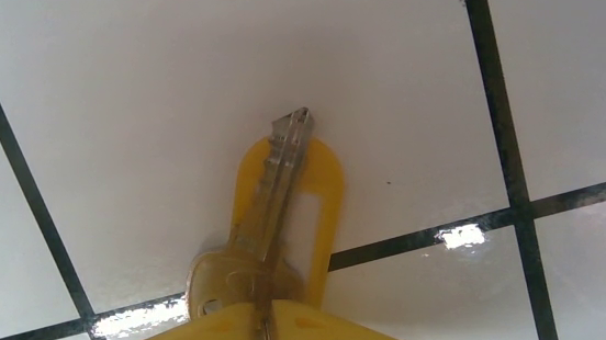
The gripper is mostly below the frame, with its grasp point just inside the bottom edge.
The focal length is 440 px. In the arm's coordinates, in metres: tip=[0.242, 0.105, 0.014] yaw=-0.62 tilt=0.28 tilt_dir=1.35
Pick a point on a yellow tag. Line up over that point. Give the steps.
Yellow tag: pixel (323, 214)
Where the gripper would land: (266, 308)
Gap right in the image ≈ 0.013 m
Gap up in the image ≈ 0.024 m
Image right, in the arm's axes = (cos(yaw), sin(yaw)) = (cos(-0.62), sin(-0.62)) = (0.814, -0.581)
Image up, in the arm's axes = (-sin(yaw), cos(yaw)) = (0.581, 0.814)
Move = gap right · image right + gap up · image up = 0.013 · (0.814, -0.581) + 0.024 · (0.581, 0.814) = (0.025, 0.012) m
Goal = tip + move = (0.242, 0.105) + (0.025, 0.012) = (0.267, 0.117) m
Distance to move = √(0.025² + 0.012²) = 0.028 m
Lined up already (within 0.02 m)? 0.028 ≥ 0.02, so no
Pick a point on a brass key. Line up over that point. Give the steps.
Brass key: pixel (271, 197)
Where the gripper would land: (266, 308)
Gap right in the image ≈ 0.002 m
Gap up in the image ≈ 0.027 m
Image right, in the arm's axes = (cos(yaw), sin(yaw)) = (cos(-0.62), sin(-0.62)) = (0.814, -0.581)
Image up, in the arm's axes = (-sin(yaw), cos(yaw)) = (0.581, 0.814)
Move = gap right · image right + gap up · image up = 0.002 · (0.814, -0.581) + 0.027 · (0.581, 0.814) = (0.017, 0.021) m
Goal = tip + move = (0.242, 0.105) + (0.017, 0.021) = (0.259, 0.126) m
Distance to move = √(0.017² + 0.021²) = 0.027 m
Lined up already (within 0.02 m)? 0.027 ≥ 0.02, so no
